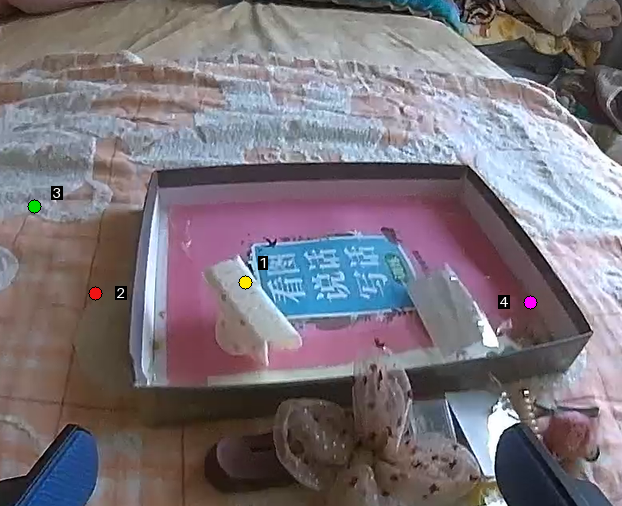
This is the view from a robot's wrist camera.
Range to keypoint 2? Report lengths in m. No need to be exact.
~0.33 m.
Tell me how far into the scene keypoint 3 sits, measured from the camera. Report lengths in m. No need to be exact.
~0.41 m.
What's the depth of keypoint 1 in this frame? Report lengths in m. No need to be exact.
~0.31 m.
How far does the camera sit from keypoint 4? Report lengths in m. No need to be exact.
~0.37 m.
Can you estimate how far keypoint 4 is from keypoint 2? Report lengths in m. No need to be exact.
~0.34 m.
